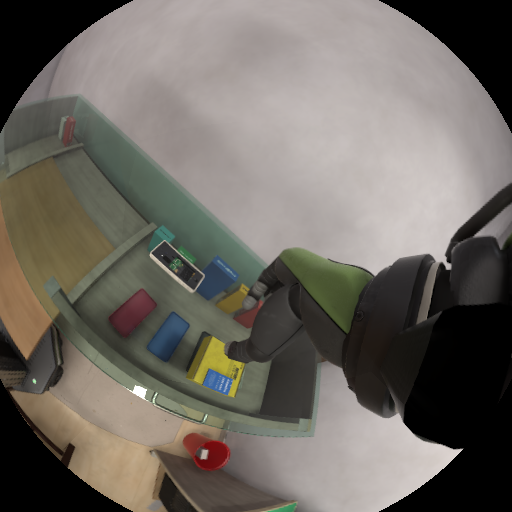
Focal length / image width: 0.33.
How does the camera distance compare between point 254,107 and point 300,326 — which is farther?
point 254,107

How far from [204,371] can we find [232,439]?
1196 millimetres

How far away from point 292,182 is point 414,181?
1.317 ft

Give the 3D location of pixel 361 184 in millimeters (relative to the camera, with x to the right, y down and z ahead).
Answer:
(302, -205, 395)

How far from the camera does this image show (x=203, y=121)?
15.18 inches

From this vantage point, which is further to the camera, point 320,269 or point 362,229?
point 362,229

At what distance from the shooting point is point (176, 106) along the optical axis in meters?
0.359

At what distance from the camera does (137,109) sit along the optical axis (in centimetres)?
36.2

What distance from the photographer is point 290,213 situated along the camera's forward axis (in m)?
0.504

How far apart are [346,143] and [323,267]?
0.456m

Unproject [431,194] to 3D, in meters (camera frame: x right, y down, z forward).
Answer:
(0.575, -0.202, 0.320)

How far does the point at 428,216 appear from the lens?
36.1cm

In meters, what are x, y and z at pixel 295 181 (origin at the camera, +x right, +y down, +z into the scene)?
(0.112, -0.211, 0.445)

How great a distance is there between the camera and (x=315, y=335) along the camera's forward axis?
6.5 cm

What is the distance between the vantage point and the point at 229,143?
1.370 feet

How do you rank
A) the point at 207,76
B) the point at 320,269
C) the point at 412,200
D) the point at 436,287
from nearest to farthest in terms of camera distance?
1. the point at 436,287
2. the point at 320,269
3. the point at 207,76
4. the point at 412,200

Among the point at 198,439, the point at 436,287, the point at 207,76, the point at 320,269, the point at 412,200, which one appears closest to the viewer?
the point at 436,287

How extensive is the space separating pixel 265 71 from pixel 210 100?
0.595 feet

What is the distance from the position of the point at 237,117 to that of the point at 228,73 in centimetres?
16.0

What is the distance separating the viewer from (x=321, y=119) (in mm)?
324

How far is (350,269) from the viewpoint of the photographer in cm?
7.0

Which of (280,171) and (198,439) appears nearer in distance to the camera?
(280,171)

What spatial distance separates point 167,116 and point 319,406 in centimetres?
141.6
